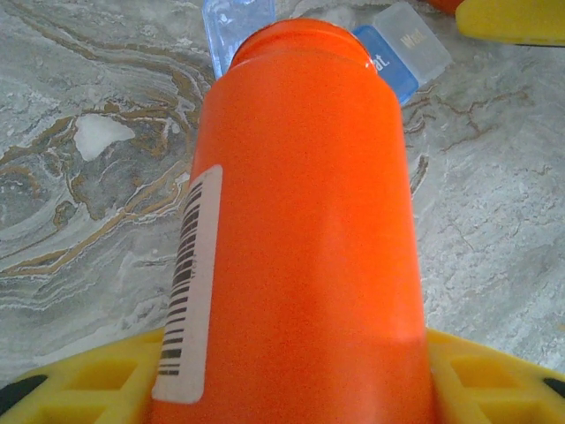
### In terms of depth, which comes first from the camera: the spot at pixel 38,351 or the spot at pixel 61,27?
The spot at pixel 38,351

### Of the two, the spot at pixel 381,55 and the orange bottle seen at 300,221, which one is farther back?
The spot at pixel 381,55

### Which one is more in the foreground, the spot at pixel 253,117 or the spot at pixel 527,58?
The spot at pixel 253,117

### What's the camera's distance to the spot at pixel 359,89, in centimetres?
7.2cm

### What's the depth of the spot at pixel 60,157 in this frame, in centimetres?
13.1cm

